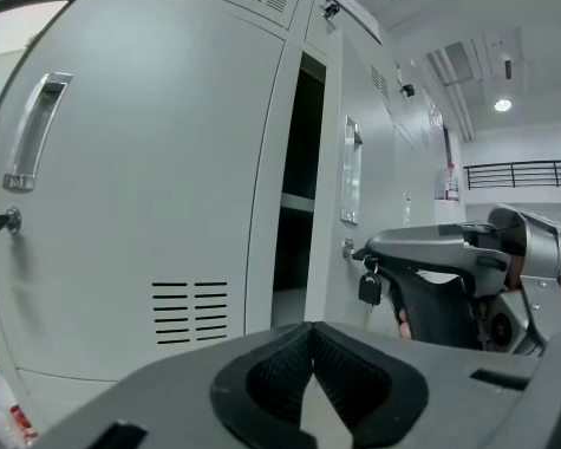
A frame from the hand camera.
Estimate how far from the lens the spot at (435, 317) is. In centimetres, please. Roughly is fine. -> 8 cm
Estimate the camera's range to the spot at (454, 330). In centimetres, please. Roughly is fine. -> 7 cm
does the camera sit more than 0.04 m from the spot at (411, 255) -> Yes
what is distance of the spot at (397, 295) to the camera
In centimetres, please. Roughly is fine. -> 12 cm
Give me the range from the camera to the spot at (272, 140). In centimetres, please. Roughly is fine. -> 19 cm
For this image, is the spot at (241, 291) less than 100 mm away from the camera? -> No
